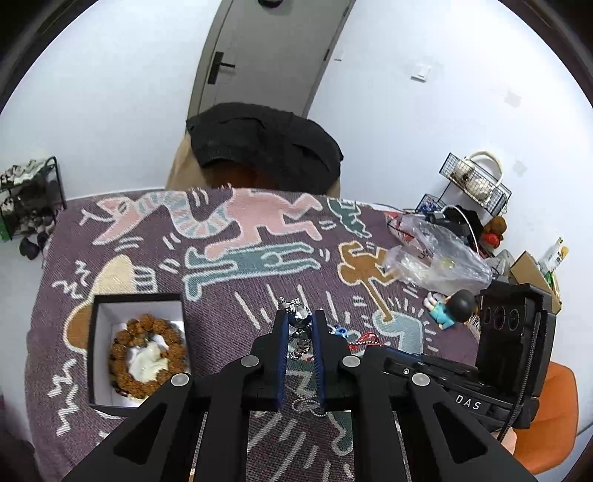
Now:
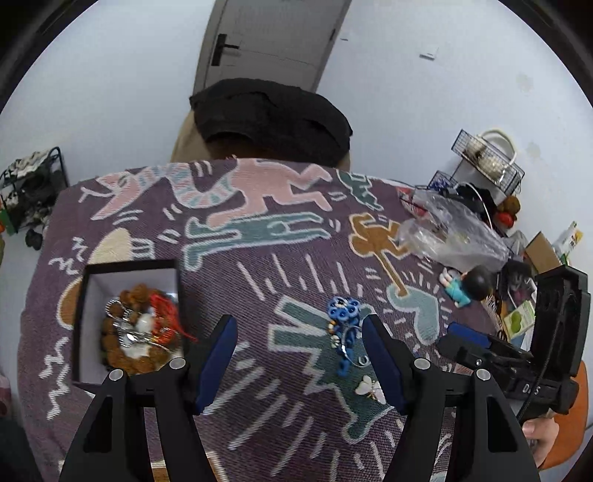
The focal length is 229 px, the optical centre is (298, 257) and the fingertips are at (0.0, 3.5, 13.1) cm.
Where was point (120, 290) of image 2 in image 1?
[127, 319]
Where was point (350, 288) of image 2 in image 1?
[338, 315]
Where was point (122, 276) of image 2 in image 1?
[130, 306]
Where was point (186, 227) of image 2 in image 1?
[186, 257]
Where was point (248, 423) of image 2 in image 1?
[248, 438]
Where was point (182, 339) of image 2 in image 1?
[187, 365]
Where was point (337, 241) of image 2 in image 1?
[326, 271]
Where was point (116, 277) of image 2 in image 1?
[123, 307]
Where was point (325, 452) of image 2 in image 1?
[317, 463]
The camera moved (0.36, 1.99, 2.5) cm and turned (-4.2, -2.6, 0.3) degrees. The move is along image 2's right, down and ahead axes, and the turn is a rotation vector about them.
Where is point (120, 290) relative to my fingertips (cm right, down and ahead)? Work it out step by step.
In image 1: (127, 319)
Lens distortion: large, but it mostly cancels out here
With the camera's turn undone = (127, 319) rotated by (4.2, 2.6, -0.3) degrees = (146, 300)
Parallax in x = 146 - 120 = 26 px
Pixels from centre = 146 - 298 = -152 px
Depth = (focal length * move right - pixels from centre * move ahead) / parallax = (229 * 0.36 - (-152) * 2.5) / 26 = (82.44 - (-380)) / 26 = 462.44 / 26 = 17.8 cm
Right of the camera ~ -18.1 cm
Down from the camera ~ 3.3 cm
Offset = (right, down, depth) - fingertips = (-18.1, 3.3, 17.8) - (0.0, 3.5, 13.1) = (-18.1, -0.2, 4.7) cm
Between the fingers? no
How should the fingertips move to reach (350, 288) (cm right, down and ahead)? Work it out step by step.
In image 1: (338, 315)
Lens distortion: too large to triangulate
Depth by eye ~ 30.4 cm
Right of the camera ~ 7.1 cm
Down from the camera ~ 4.1 cm
Offset = (right, down, depth) - fingertips = (7.1, 4.1, 30.4) - (0.0, 3.5, 13.1) = (7.1, 0.6, 17.3) cm
Between the fingers? no
